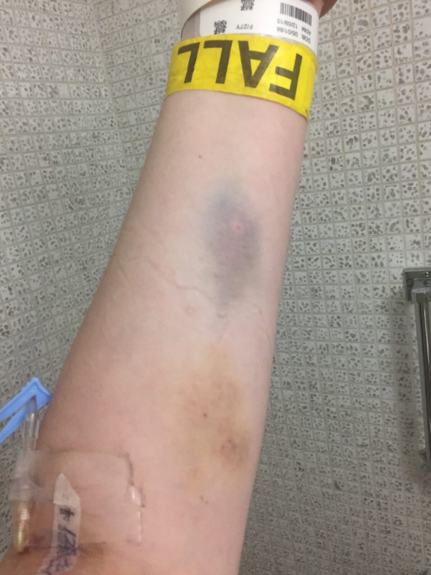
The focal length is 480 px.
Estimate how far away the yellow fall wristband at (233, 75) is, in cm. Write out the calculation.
Endpoints: (171, 58), (314, 81)
True size ≈ 6.6 cm
Size in the image = sqrt((314 - 171)^2 + (81 - 58)^2) = 145 px
Depth = focal length * true size / size in the image = 480 * 6.6 / 145 = 21.8 cm
